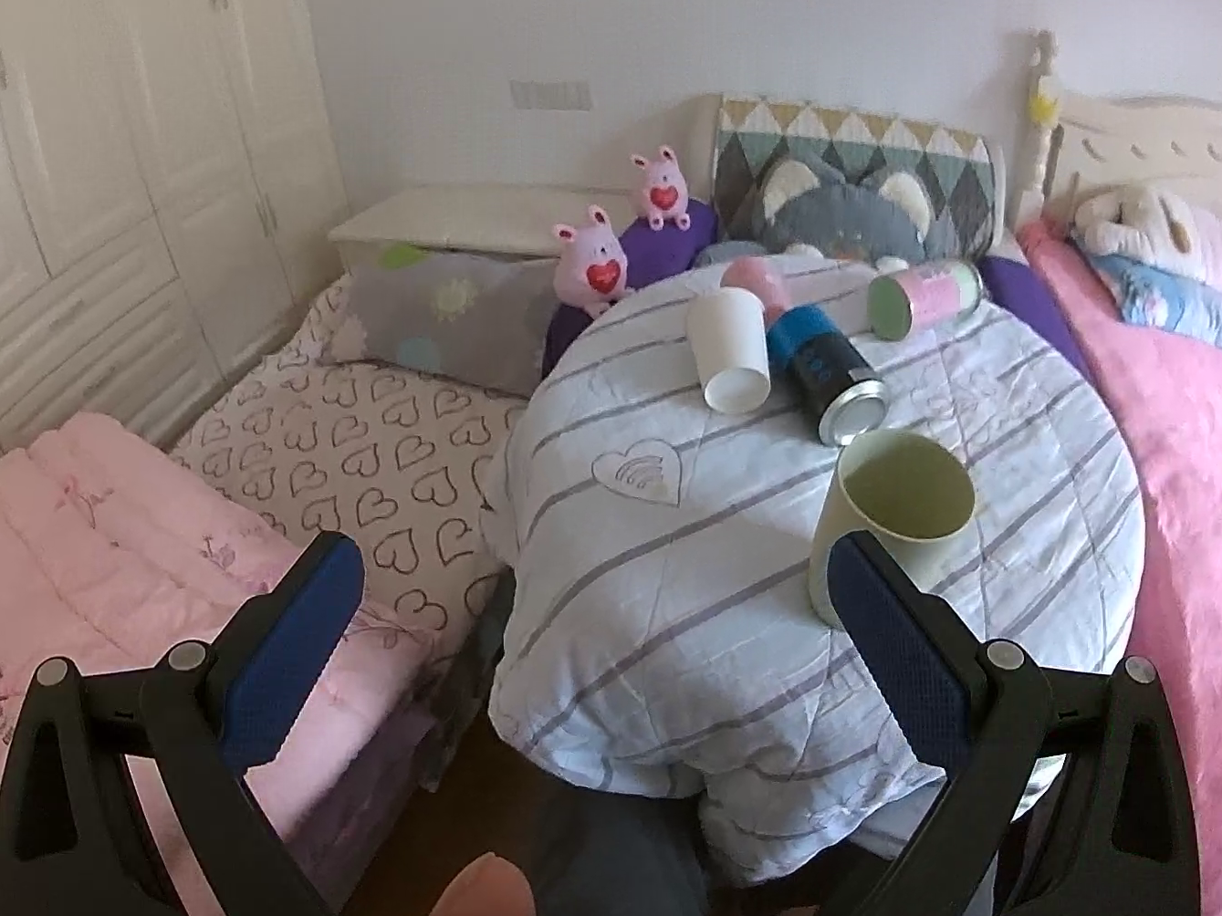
Please identify which of the white paper cup at (723, 323) and the white striped quilt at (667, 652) is nearest the camera.
Answer:
The white striped quilt.
How long is the white paper cup at (723, 323) in actual size?
Answer:
Roughly 10.3 cm.
Planning a pinch grasp on the white paper cup at (723, 323): how wide is it?
Answer:
Roughly 5.7 cm.
